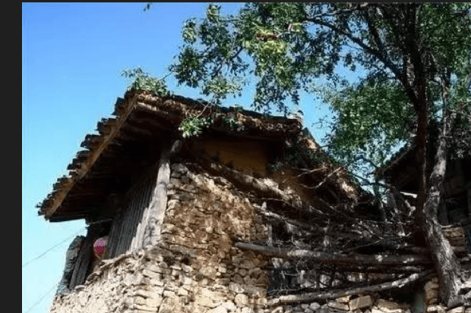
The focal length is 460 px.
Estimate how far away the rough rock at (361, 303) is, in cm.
712.5
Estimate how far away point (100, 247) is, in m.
8.406
